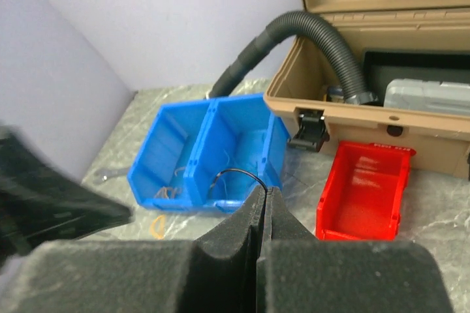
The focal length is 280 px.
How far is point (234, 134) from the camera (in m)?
0.69
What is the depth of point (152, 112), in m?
0.87
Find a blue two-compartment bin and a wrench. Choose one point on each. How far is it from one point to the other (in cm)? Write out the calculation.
Blue two-compartment bin: at (213, 135), depth ~ 60.2 cm
Wrench: at (104, 173), depth ~ 77.6 cm
Offset in the image plane ~ 35.5 cm
Depth offset = 77.6 - 60.2 = 17.4 cm
Straight-line distance = sqrt(offset in the image plane**2 + depth offset**2) = sqrt(35.5**2 + 17.4**2) = 39.5 cm
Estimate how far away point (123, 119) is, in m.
0.90
